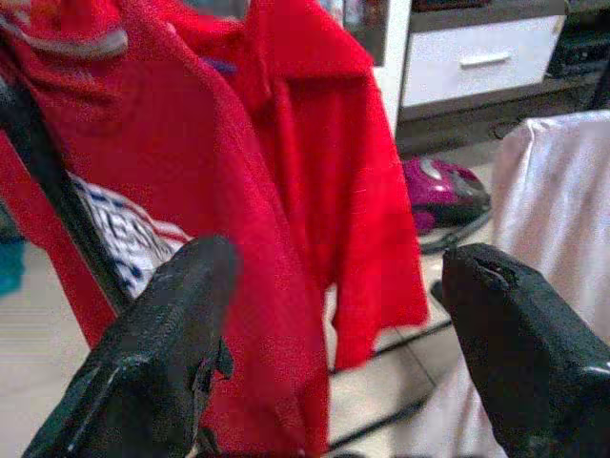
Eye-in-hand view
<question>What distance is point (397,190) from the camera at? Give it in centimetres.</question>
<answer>Estimated at 26.3 centimetres.</answer>
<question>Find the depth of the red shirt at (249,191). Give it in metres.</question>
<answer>Maybe 0.238 metres.</answer>
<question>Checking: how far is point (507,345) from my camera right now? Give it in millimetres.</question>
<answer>73 millimetres, roughly.</answer>
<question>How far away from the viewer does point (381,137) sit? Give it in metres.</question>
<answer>I'd say 0.239 metres.</answer>
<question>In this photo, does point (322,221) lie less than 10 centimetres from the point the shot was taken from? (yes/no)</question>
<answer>No.</answer>
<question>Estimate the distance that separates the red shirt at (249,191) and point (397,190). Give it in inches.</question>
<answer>Somewhere around 4.0 inches.</answer>
